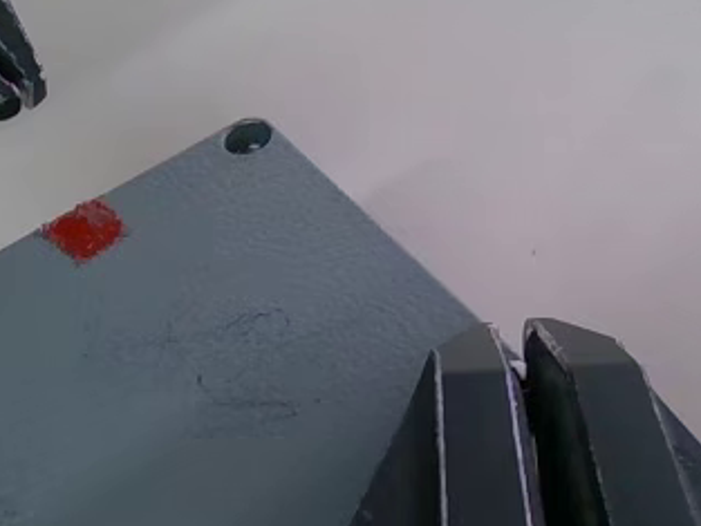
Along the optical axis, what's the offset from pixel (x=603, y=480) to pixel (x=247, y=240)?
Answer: Roughly 5.8 centimetres farther from the camera.
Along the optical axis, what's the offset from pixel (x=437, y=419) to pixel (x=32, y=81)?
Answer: Roughly 5.6 centimetres farther from the camera.
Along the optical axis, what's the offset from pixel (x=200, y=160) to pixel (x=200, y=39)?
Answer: Roughly 11.2 centimetres farther from the camera.
